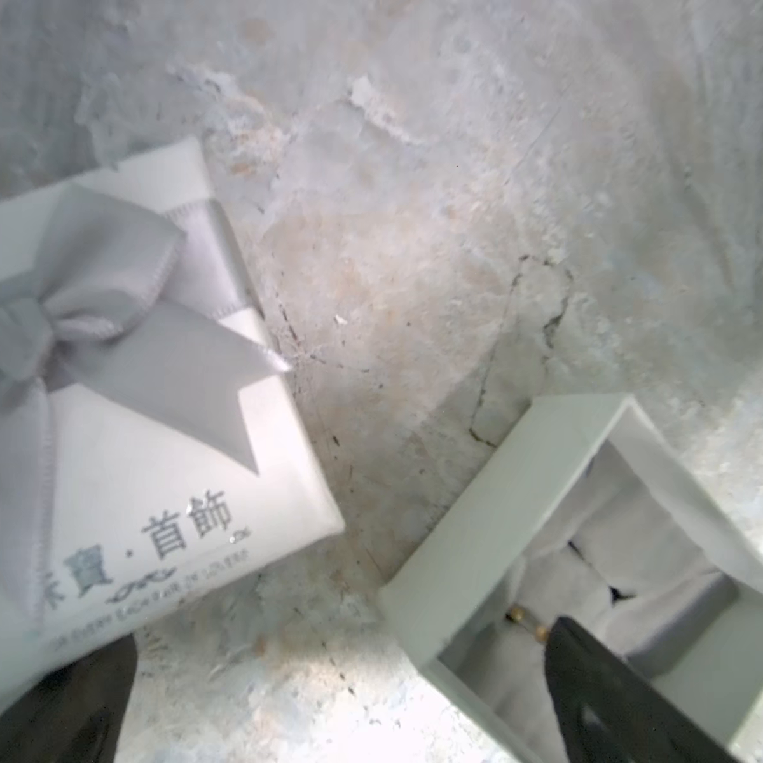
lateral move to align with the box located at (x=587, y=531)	65 mm to the right
